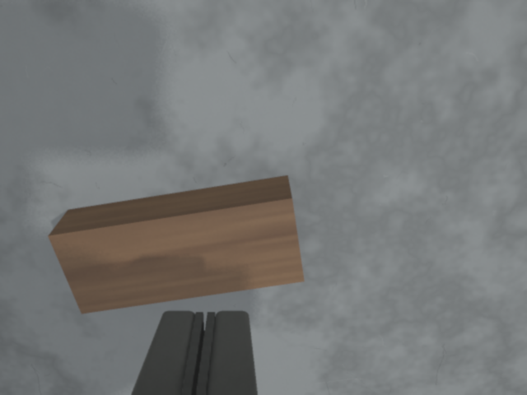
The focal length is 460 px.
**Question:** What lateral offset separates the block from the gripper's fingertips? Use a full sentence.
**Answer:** The lateral offset of the block from the gripper fingertips is 1.1 cm left.

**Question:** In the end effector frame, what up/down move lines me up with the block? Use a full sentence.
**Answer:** The vertical component of the block's offset from the gripper axis, in the wrist image, is 0.5 cm up.

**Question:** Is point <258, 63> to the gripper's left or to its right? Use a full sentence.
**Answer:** For alignment with point <258, 63>, the direction of travel is right.

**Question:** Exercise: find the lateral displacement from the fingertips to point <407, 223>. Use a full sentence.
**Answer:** Compared with the fingertips, point <407, 223> sits off to the side by 6.1 cm right.

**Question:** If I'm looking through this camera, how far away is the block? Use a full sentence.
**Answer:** As far as I can tell, the block is 13.4 cm from the camera.

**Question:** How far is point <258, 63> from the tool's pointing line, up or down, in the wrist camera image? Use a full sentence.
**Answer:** In end-effector coordinates, the vertical delta from the gripper's pointing axis to point <258, 63> is 5.4 cm up.

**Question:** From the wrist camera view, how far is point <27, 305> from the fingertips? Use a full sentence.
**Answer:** From the fingertips, the distance to point <27, 305> comes to 9.2 cm.

